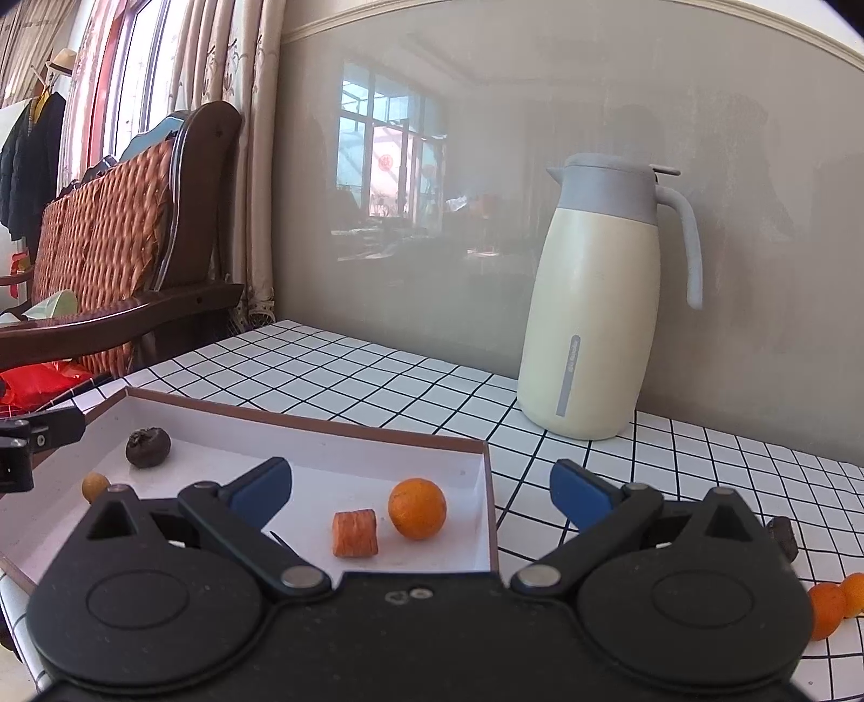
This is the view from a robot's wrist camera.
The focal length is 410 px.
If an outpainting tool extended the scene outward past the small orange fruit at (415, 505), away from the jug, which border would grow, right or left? left
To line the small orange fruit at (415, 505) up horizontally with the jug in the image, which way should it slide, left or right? right
